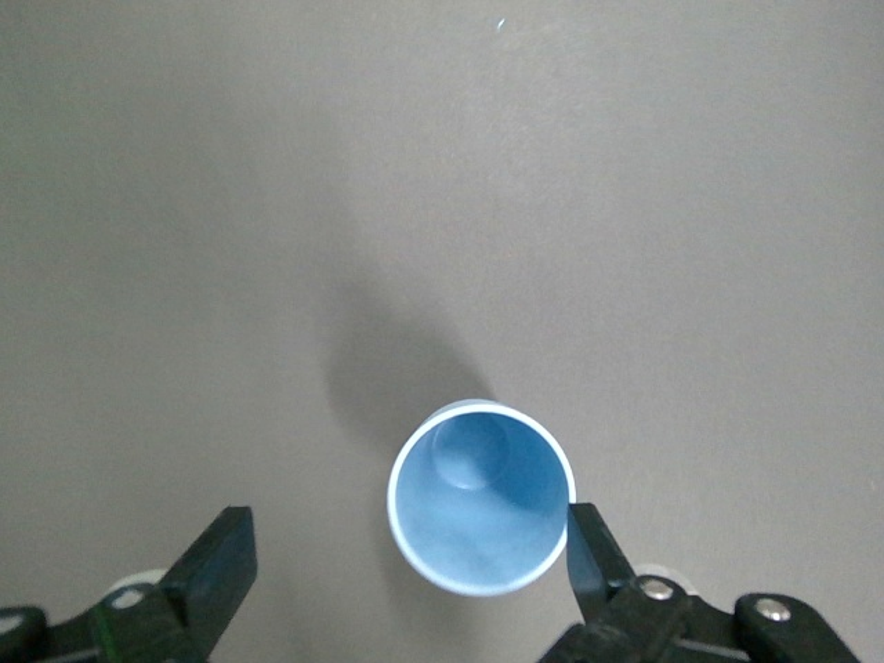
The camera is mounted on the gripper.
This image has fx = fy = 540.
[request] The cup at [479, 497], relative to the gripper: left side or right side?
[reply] Right.
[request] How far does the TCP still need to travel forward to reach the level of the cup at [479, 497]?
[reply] 135mm.
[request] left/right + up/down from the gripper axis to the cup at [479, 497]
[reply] Right 29mm and down 40mm.
